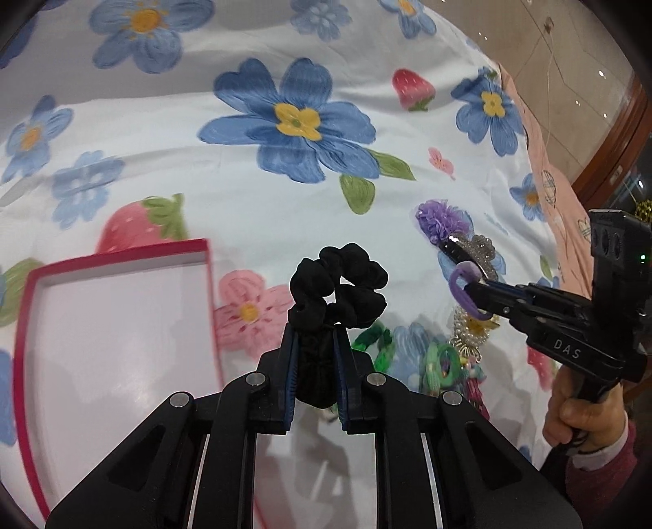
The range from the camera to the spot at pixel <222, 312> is 188 mm.
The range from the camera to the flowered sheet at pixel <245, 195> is 246 mm.
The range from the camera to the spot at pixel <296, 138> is 323 mm.
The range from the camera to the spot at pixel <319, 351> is 107 mm.
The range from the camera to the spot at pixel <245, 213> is 237 mm.
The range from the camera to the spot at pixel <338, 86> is 366 mm.
